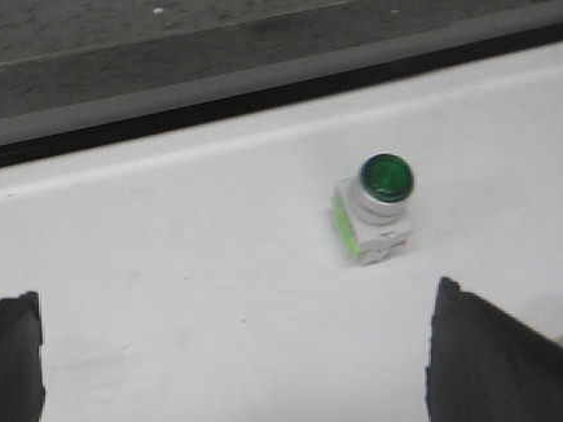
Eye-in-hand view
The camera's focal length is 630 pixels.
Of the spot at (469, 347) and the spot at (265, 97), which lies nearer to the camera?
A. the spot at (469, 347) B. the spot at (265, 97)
A.
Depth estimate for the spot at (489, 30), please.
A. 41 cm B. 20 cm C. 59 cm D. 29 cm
A.
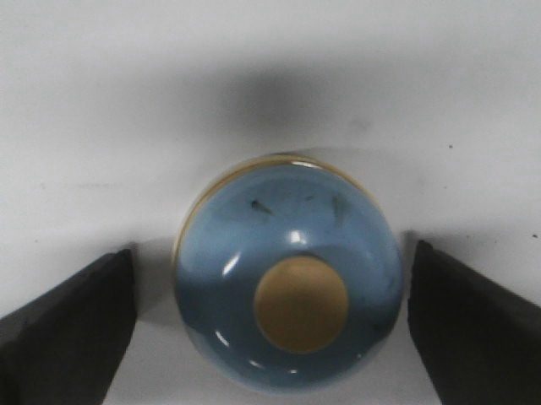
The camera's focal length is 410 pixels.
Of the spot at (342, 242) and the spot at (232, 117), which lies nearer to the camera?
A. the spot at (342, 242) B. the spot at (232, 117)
A.
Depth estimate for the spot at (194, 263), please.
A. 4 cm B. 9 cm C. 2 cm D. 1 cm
B.
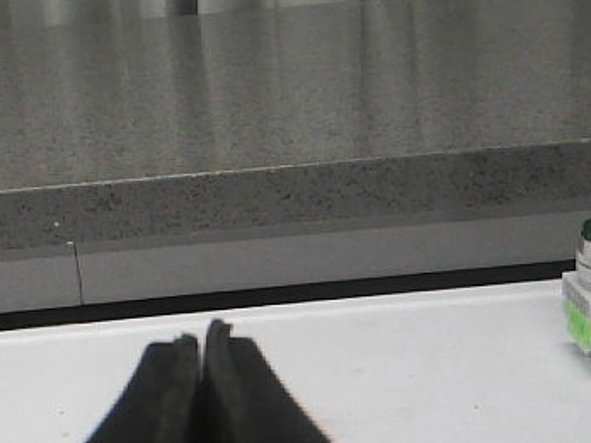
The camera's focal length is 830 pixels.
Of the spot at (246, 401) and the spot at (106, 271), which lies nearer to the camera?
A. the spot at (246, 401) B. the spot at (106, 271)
A.
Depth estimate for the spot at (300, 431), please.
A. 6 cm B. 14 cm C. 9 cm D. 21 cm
C.
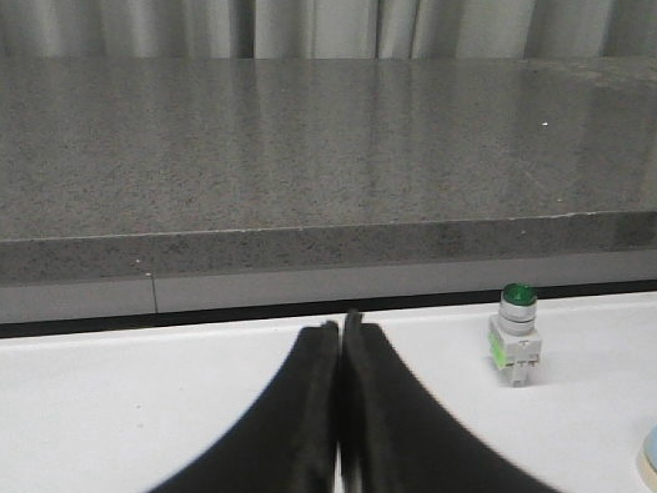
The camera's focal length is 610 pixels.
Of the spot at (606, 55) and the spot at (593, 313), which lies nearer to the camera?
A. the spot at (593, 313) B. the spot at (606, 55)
A.
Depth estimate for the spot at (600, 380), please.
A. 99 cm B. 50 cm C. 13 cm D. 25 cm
B.
